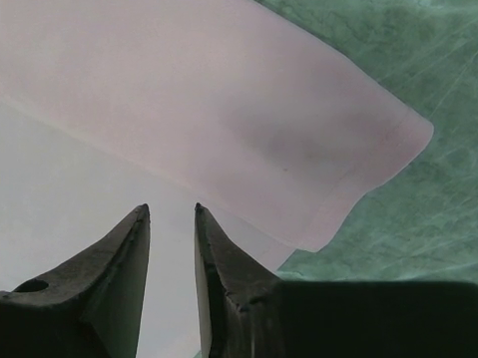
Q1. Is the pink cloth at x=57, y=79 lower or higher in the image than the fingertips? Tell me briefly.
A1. The pink cloth at x=57, y=79 is higher in the image.

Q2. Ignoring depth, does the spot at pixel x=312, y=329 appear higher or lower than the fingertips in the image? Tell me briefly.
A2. The spot at pixel x=312, y=329 is lower in the image.

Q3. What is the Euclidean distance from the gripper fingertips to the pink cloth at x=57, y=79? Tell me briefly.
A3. Approximately 10.1 cm.

